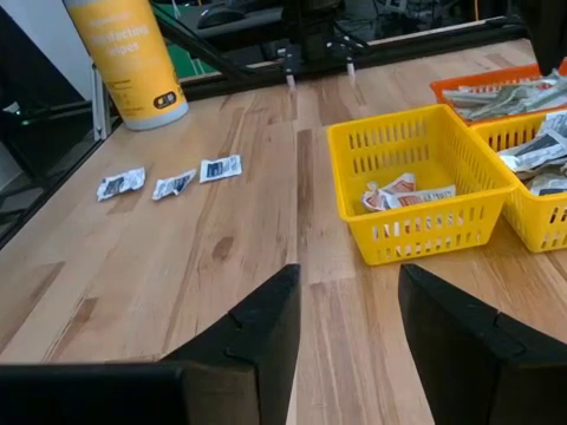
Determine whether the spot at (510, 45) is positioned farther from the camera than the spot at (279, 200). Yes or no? yes
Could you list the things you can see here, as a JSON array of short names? ["wooden table", "yellow basket", "yellow basket", "orange basket", "yellow wipes canister", "small packets", "black gripper fingers"]
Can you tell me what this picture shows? A black gripper reaches over a wooden table with small packets lying loose and in yellow and orange baskets, and a yellow canister of wipes standing at the back.
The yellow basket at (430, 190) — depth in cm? 32.3 cm
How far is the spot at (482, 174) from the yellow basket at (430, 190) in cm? 5.6 cm
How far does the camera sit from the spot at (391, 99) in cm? 52.8 cm
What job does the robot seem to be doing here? It seems to be sorting small packets into baskets.
